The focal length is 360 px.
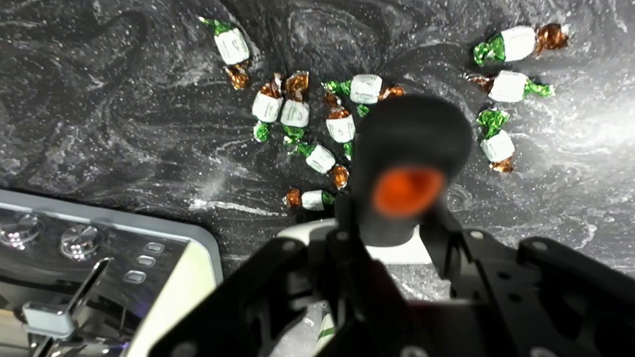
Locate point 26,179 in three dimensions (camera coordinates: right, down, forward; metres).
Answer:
(-0.296, 0.000, 0.368)

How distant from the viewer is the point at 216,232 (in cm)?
38.4

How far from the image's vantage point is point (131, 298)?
0.984ft

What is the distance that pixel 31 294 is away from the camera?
30.1 centimetres

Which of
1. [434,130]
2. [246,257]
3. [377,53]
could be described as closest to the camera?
[434,130]

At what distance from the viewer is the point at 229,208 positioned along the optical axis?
36.3 centimetres

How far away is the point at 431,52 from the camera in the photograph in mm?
260

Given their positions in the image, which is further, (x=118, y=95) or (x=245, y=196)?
(x=245, y=196)

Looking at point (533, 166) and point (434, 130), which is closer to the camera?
point (434, 130)

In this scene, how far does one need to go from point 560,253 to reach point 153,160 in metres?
0.324

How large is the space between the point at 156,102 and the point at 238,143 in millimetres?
75

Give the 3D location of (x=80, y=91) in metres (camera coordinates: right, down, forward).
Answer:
(-0.203, -0.074, 0.308)

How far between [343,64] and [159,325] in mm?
255

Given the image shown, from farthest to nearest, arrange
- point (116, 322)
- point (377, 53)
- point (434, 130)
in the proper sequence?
point (116, 322) > point (377, 53) > point (434, 130)

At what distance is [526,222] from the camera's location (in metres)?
0.335

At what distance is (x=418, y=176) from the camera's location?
0.123 metres

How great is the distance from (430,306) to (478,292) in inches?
0.54

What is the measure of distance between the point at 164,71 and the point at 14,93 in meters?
0.145

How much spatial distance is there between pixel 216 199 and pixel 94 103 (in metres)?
0.133

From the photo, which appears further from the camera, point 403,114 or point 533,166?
point 533,166

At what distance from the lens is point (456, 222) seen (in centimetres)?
14.0

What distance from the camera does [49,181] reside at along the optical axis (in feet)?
1.199

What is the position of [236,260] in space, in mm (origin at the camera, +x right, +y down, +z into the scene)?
(-93, 90, 405)
